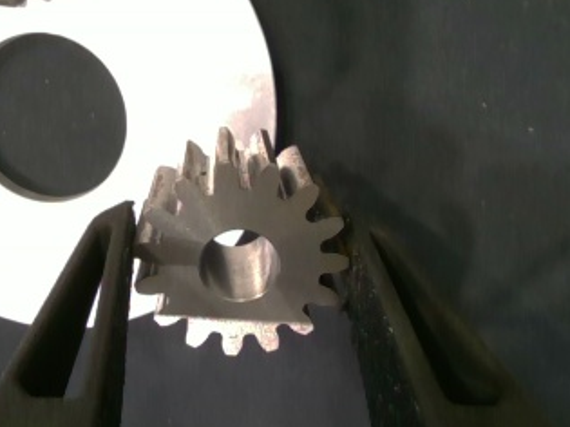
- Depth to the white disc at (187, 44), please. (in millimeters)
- approx. 166 mm
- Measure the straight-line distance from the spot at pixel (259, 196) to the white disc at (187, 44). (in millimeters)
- approx. 77 mm
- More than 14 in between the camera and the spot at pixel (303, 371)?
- no
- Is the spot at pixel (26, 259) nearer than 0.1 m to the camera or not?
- no
